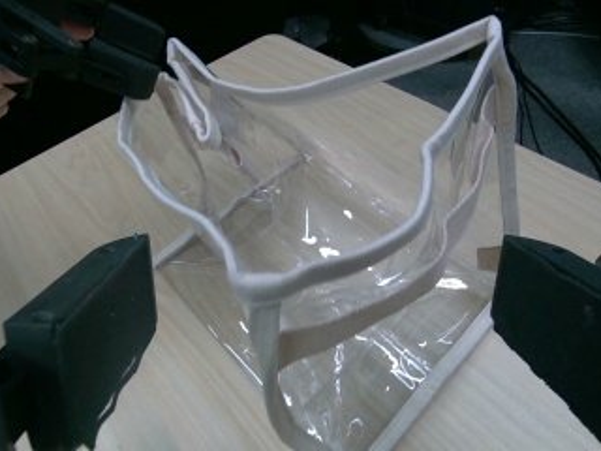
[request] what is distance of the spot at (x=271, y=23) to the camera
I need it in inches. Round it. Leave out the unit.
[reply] 63
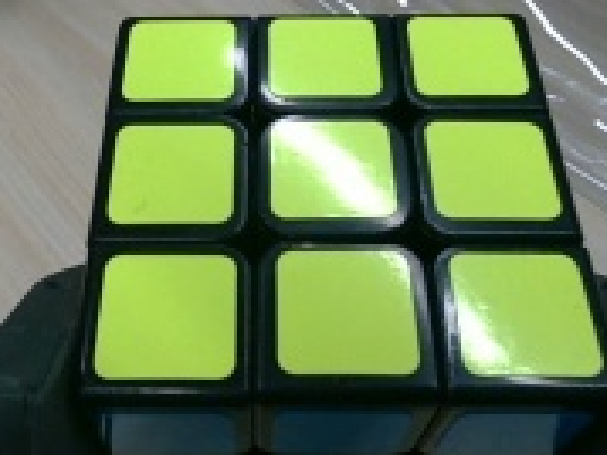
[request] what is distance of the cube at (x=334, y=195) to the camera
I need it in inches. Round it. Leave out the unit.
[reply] 3
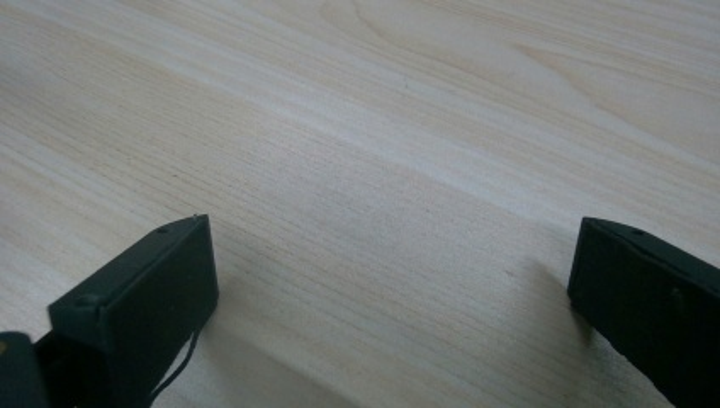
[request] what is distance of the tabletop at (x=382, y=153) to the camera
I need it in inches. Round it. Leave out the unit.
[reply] 5
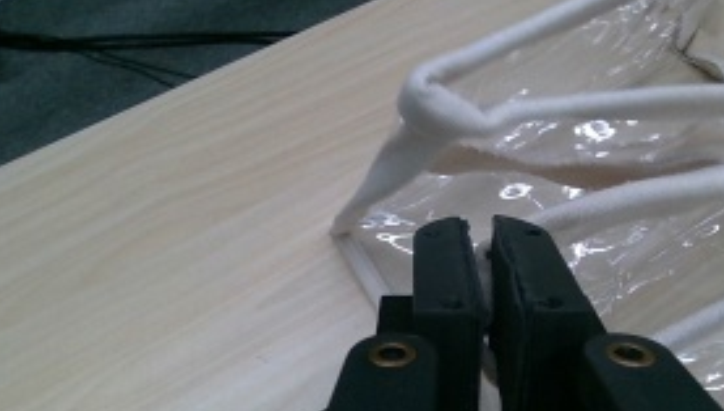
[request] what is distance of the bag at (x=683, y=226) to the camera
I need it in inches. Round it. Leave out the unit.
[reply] 11
